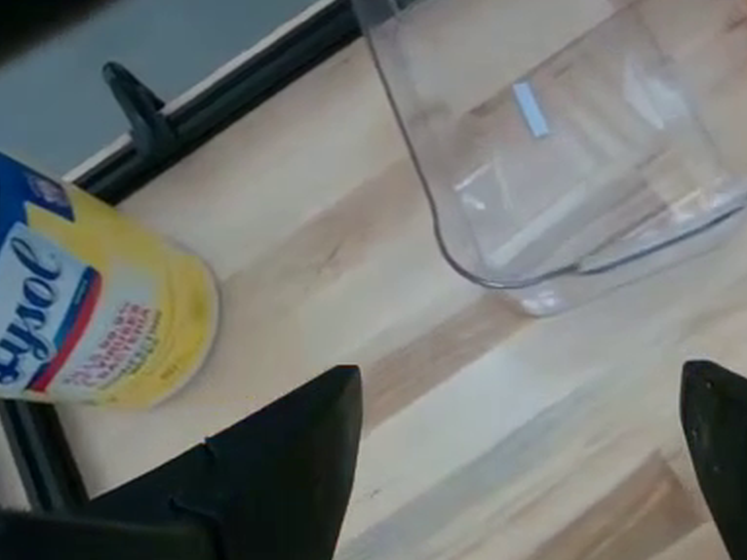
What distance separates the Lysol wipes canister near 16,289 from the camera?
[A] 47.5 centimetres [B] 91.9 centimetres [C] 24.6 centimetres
[C] 24.6 centimetres
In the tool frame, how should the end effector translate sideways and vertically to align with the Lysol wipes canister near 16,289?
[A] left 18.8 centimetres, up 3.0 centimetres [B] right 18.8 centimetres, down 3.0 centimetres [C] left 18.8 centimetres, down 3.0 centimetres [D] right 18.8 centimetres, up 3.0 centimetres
[C] left 18.8 centimetres, down 3.0 centimetres
